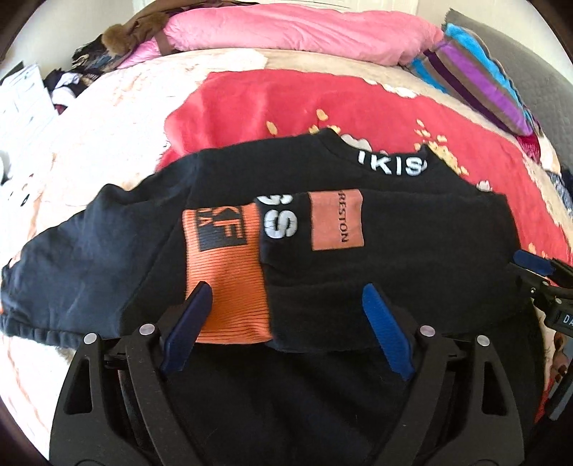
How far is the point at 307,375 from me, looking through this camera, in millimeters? 103 millimeters
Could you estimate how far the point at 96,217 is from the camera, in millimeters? 134 millimeters
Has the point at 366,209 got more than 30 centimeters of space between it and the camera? No
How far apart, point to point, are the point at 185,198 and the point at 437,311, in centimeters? 20.2 centimeters
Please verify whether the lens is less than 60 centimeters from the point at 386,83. Yes
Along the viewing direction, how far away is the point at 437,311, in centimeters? 12.2 centimeters
